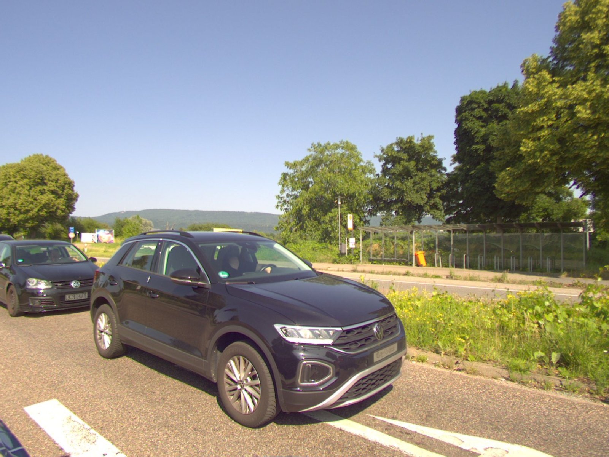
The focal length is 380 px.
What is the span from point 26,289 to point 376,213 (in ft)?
92.7

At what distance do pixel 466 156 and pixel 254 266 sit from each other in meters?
28.1

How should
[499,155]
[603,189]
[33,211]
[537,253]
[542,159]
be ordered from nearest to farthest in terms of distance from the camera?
1. [542,159]
2. [603,189]
3. [499,155]
4. [537,253]
5. [33,211]

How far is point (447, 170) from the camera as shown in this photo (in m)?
30.5

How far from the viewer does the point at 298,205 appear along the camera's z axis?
108 ft

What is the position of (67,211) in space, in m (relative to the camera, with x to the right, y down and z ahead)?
(-44.52, -3.09, 69.22)

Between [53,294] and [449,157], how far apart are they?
113 ft

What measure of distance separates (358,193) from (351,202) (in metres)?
1.99

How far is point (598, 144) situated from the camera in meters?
16.4

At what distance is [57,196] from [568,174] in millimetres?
75414

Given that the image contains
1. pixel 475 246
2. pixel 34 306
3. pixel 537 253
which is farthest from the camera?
pixel 475 246

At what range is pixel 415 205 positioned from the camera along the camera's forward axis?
29.4m

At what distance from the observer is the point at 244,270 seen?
488 cm

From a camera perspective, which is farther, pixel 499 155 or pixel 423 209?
pixel 423 209

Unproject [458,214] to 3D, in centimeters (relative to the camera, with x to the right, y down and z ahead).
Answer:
(1395, -126, 3516)

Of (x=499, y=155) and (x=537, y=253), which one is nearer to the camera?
(x=499, y=155)

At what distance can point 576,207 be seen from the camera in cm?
3227

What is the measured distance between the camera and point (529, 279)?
17.2m

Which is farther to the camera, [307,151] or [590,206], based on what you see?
[307,151]

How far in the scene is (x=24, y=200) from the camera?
60840 millimetres

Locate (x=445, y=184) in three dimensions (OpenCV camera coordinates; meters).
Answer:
(11.97, -3.63, 32.87)

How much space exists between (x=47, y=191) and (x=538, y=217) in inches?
2864

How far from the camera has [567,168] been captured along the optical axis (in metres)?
19.0
